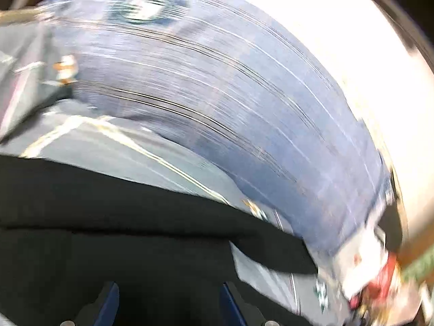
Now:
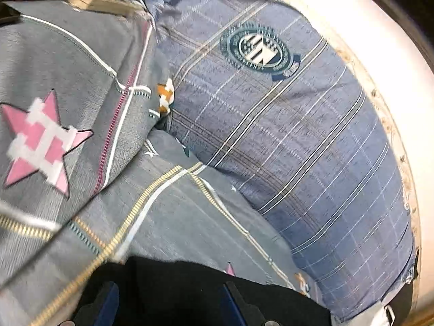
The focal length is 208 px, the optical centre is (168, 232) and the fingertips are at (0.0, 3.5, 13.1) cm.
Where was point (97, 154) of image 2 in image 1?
out of view
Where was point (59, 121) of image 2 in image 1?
out of view
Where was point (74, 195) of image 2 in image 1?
out of view
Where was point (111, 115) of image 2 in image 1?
[9, 88]
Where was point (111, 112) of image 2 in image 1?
[10, 86]
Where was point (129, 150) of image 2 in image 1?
[25, 108]
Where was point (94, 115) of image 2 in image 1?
out of view
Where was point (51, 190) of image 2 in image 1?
out of view
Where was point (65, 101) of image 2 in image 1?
out of view
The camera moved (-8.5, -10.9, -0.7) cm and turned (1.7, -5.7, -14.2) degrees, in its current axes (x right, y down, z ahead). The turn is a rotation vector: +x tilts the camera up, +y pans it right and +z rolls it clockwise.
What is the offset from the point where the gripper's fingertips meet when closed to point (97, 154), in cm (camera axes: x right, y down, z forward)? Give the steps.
Same point in image 1: out of view, so can't triangulate
Depth ≈ 19.1 cm
Right of the camera ≈ -7.1 cm
Down from the camera ≈ -7.8 cm
From the fingertips = (right, down, depth) - fingertips = (-7.1, -7.8, 19.1) - (0.0, 3.5, 13.1) = (-7.1, -11.3, 6.0) cm
Between the fingers? no
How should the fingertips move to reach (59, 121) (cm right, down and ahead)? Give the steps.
Same point in image 1: out of view, so can't triangulate
Depth ≈ 14.7 cm
Right of the camera ≈ -9.6 cm
Down from the camera ≈ -9.8 cm
From the fingertips = (right, down, depth) - fingertips = (-9.6, -9.8, 14.7) - (0.0, 3.5, 13.1) = (-9.6, -13.3, 1.6) cm
Between the fingers? no
